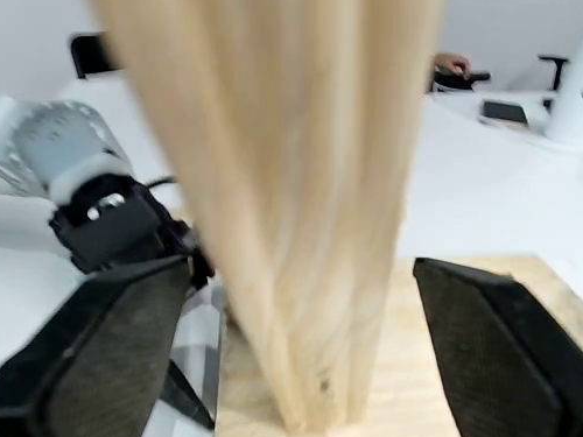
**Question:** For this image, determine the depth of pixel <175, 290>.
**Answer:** around 89 millimetres

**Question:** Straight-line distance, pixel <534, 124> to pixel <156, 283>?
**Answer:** around 613 millimetres

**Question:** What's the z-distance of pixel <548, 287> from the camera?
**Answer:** around 229 millimetres

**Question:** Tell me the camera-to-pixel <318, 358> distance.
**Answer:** around 115 millimetres

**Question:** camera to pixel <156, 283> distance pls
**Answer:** around 80 millimetres

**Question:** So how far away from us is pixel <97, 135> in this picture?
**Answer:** around 224 millimetres

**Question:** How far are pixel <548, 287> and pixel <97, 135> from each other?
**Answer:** around 302 millimetres

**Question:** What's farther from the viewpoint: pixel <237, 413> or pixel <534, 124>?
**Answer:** pixel <534, 124>

